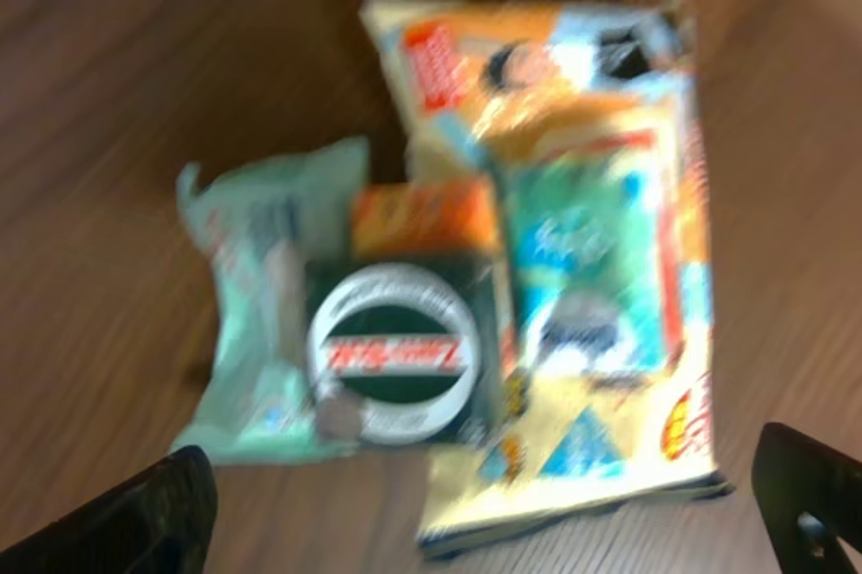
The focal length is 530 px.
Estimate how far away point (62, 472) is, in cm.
20.3
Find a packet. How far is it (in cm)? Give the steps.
Position in the image: (268, 219)
Endpoints: (267, 461), (273, 158)
Span in pixels = sqrt((273 - 267)**2 + (461 - 158)**2) = 303 px
True span ~ 11.1 cm
Depth = focal length * true span / span in pixels = 530 * 11.1 / 303 = 19.4 cm
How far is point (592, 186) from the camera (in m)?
0.188
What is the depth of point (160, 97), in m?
0.214
